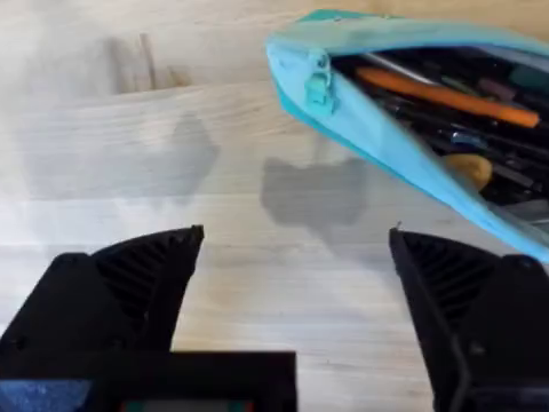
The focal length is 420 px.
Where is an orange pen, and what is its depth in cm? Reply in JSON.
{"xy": [383, 79], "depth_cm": 26.3}
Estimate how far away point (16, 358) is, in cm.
12.7
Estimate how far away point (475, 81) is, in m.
0.260
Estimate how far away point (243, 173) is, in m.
0.351
